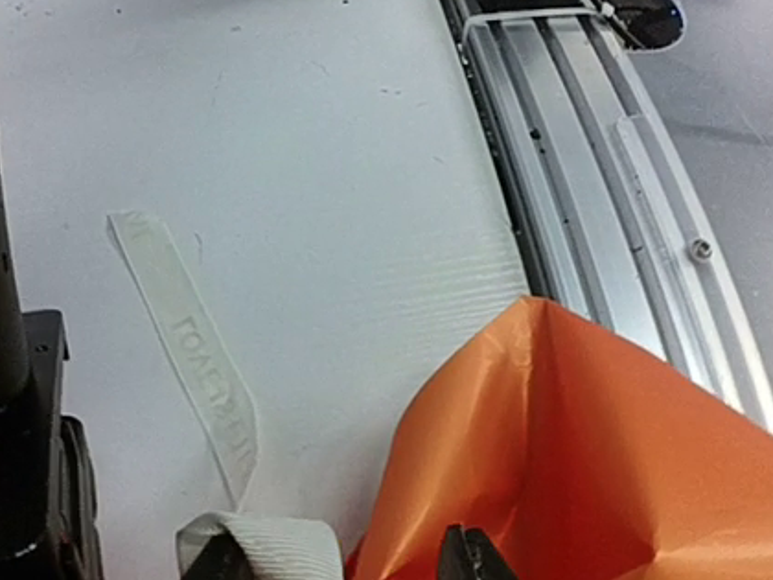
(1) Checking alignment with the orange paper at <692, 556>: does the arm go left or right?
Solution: right
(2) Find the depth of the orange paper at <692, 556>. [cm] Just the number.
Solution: 10.9
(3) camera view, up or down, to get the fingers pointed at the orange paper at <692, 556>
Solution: down
